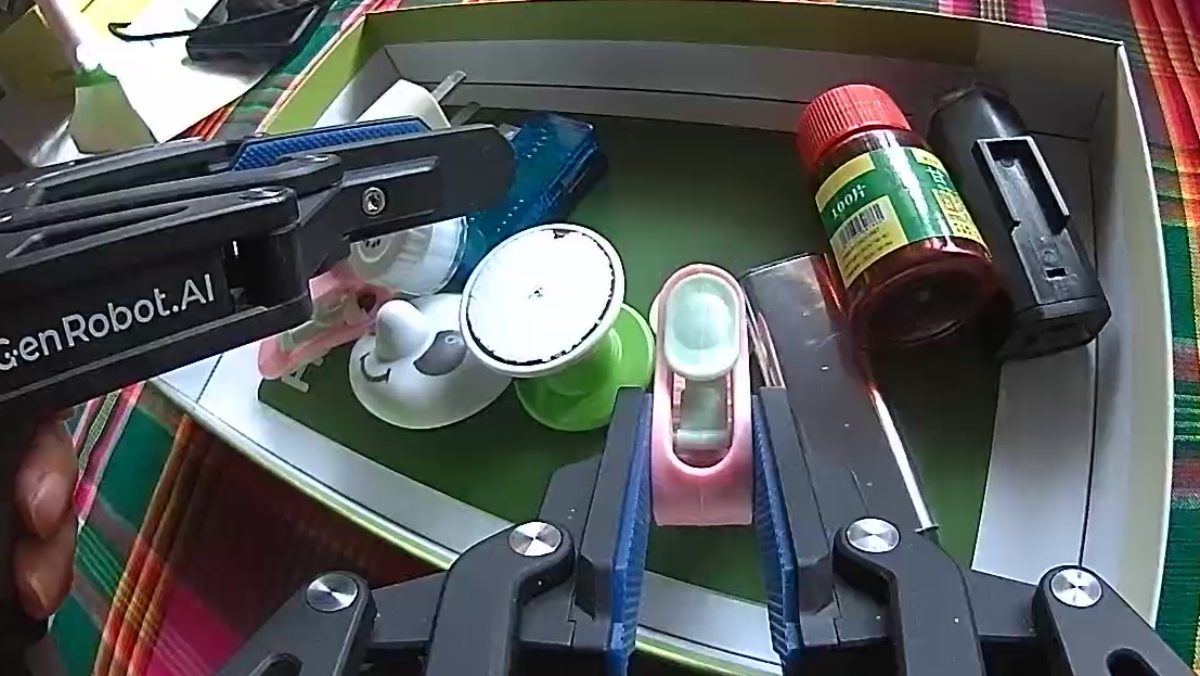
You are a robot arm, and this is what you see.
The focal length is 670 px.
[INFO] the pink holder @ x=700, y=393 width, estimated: 17 millimeters
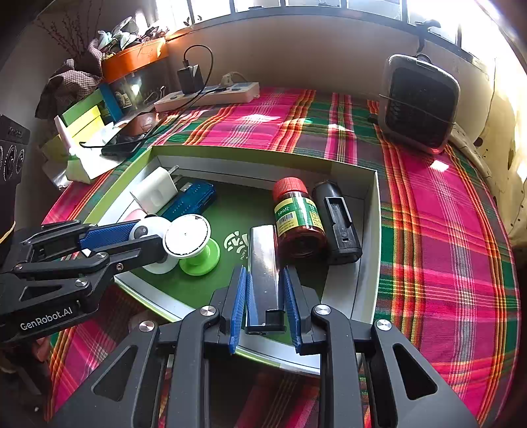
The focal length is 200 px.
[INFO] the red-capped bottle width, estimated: 29 millimeters
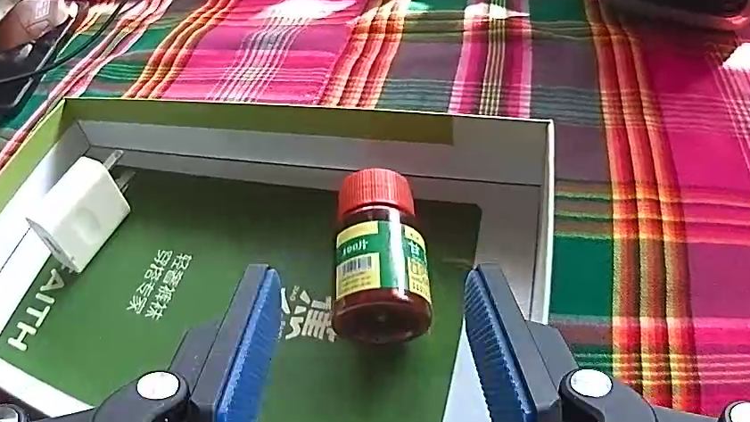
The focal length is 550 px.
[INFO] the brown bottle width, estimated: 28 millimeters
